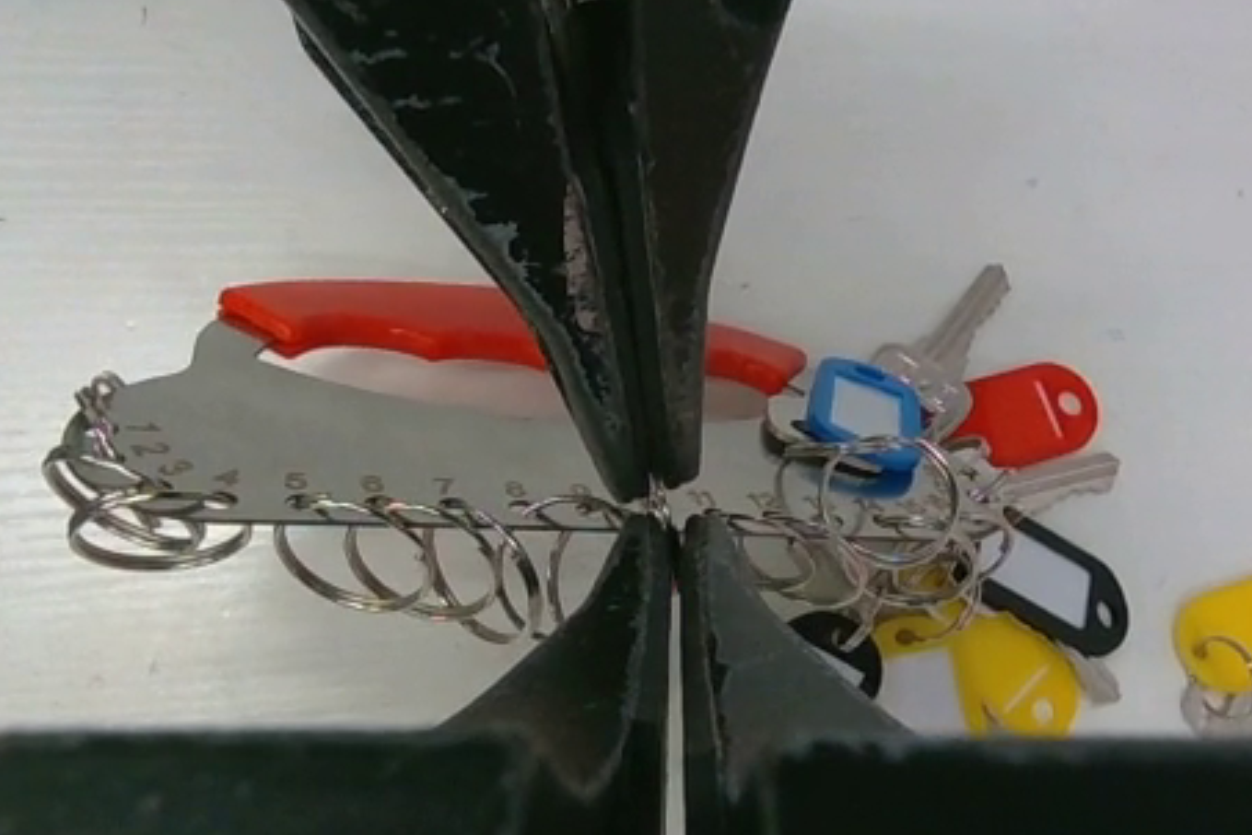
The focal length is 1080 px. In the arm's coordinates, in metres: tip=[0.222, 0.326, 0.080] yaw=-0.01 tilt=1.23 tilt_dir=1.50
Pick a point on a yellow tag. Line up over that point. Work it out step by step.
Yellow tag: at (1015, 678)
Where the gripper would land: (617, 615)
Offset right in the picture ≈ 0.082 m
Offset up in the picture ≈ -0.011 m
Picture right, in the arm's axes = (cos(yaw), sin(yaw)) = (cos(-0.01), sin(-0.01)) = (1.000, -0.010)
Picture up, in the arm's axes = (-sin(yaw), cos(yaw)) = (0.010, 1.000)
Move = offset right × picture right + offset up × picture up = 0.082 × (1.000, -0.010) + (-0.011) × (0.010, 1.000) = (0.082, -0.012) m
New position = tip + move = (0.222, 0.326) + (0.082, -0.012) = (0.304, 0.314) m
Distance to move = √(0.082² + (-0.012)²) = 0.083 m
Lined up to begin with (within 0.02 m)? 0.083 ≥ 0.02, so no
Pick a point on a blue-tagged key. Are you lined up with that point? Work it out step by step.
Blue-tagged key: at (855, 396)
Where the gripper would land: (617, 615)
Offset right in the picture ≈ 0.037 m
Offset up in the picture ≈ 0.033 m
Picture right, in the arm's axes = (cos(yaw), sin(yaw)) = (cos(-0.01), sin(-0.01)) = (1.000, -0.010)
Picture up, in the arm's axes = (-sin(yaw), cos(yaw)) = (0.010, 1.000)
Move = offset right × picture right + offset up × picture up = 0.037 × (1.000, -0.010) + 0.033 × (0.010, 1.000) = (0.037, 0.033) m
New position = tip + move = (0.222, 0.326) + (0.037, 0.033) = (0.259, 0.359) m
Distance to move = √(0.037² + 0.033²) = 0.050 m
Lined up (within 0.02 m)? 0.050 ≥ 0.02, so no
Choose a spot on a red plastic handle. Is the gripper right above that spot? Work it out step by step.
Red plastic handle: at (427, 319)
Where the gripper would land: (617, 615)
Offset right in the picture ≈ -0.039 m
Offset up in the picture ≈ 0.048 m
Picture right, in the arm's axes = (cos(yaw), sin(yaw)) = (cos(-0.01), sin(-0.01)) = (1.000, -0.010)
Picture up, in the arm's axes = (-sin(yaw), cos(yaw)) = (0.010, 1.000)
Move = offset right × picture right + offset up × picture up = -0.039 × (1.000, -0.010) + 0.048 × (0.010, 1.000) = (-0.039, 0.048) m
New position = tip + move = (0.222, 0.326) + (-0.039, 0.048) = (0.183, 0.374) m
Distance to move = √((-0.039)² + 0.048²) = 0.062 m
Lined up (within 0.02 m)? 0.062 ≥ 0.02, so no
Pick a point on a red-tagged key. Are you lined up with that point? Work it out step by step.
Red-tagged key: at (1035, 410)
Where the gripper would land: (617, 615)
Offset right in the picture ≈ 0.091 m
Offset up in the picture ≈ 0.046 m
Picture right, in the arm's axes = (cos(yaw), sin(yaw)) = (cos(-0.01), sin(-0.01)) = (1.000, -0.010)
Picture up, in the arm's axes = (-sin(yaw), cos(yaw)) = (0.010, 1.000)
Move = offset right × picture right + offset up × picture up = 0.091 × (1.000, -0.010) + 0.046 × (0.010, 1.000) = (0.091, 0.045) m
New position = tip + move = (0.222, 0.326) + (0.091, 0.045) = (0.313, 0.371) m
Distance to move = √(0.091² + 0.045²) = 0.102 m
Lined up (within 0.02 m)? 0.102 ≥ 0.02, so no
